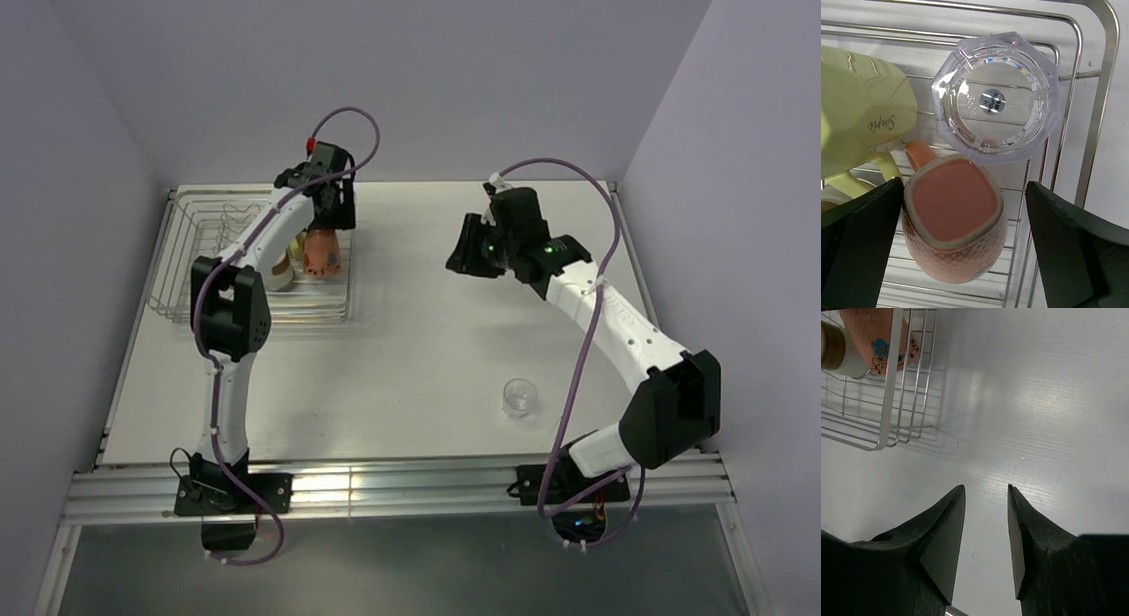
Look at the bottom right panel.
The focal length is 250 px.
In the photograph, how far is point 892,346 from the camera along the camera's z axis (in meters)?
0.295

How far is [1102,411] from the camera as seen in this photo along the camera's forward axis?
282 millimetres

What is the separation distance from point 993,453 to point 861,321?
0.236 metres

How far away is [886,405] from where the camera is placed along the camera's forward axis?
1.035ft

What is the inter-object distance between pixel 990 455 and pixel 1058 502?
0.115 meters

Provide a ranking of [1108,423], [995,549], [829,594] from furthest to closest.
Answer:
[995,549], [1108,423], [829,594]

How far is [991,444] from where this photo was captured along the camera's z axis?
0.364 m

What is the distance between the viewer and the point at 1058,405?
1.011ft

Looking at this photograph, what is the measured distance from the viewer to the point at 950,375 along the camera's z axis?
388 mm

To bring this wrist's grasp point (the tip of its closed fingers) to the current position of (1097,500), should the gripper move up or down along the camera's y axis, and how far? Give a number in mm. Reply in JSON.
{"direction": "down", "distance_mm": 30}

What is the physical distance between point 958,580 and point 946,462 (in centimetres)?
20.0

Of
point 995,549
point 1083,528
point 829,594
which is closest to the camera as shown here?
point 829,594

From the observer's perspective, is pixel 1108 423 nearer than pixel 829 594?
No

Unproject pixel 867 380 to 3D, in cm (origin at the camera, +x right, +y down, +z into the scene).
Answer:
(-20.0, -15.2, 48.5)

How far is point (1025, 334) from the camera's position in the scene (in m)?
0.321

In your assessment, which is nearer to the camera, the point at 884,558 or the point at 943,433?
the point at 884,558

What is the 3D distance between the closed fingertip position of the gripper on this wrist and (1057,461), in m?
0.195

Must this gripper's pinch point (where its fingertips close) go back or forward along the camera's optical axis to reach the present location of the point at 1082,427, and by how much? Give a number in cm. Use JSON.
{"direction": "forward", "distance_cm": 14.7}

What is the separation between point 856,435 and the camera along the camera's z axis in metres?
0.516

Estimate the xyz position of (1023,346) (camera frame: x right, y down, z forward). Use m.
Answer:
(0.064, -0.152, 0.323)

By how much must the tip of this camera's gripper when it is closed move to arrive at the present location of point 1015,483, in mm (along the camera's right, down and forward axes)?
(51, 12, 201)

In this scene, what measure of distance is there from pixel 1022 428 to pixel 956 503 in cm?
23.3

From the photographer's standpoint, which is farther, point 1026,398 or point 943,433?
point 943,433

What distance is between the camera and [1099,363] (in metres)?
0.279

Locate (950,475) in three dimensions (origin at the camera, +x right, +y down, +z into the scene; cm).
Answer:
(-3.8, 2.1, 40.8)

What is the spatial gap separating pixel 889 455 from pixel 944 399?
16.0cm
